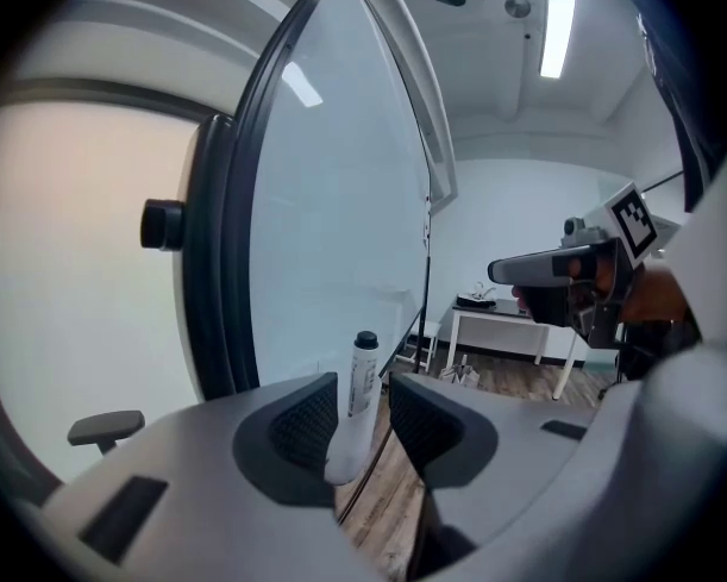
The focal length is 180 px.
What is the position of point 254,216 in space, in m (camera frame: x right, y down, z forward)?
(-0.074, -0.050, 0.104)

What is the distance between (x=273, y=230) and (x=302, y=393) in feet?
0.364

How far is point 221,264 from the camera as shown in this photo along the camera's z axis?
0.082 metres

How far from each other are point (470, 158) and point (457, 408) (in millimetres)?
2863

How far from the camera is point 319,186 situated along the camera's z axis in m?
0.161

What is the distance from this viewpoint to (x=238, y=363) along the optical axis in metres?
0.096

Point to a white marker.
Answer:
(355, 395)

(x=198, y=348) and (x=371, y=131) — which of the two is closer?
(x=198, y=348)

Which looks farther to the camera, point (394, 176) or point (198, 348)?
point (394, 176)

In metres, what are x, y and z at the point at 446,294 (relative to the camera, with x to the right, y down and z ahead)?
(1.062, 0.049, 2.174)

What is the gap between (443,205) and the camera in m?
2.091

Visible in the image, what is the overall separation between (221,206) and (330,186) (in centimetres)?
13.1

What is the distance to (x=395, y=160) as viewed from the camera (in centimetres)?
38.8

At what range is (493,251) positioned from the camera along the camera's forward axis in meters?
1.857

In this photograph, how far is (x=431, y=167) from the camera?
142.6 cm

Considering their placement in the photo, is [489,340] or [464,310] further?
[489,340]

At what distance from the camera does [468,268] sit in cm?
202.3

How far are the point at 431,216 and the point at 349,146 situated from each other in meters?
2.328
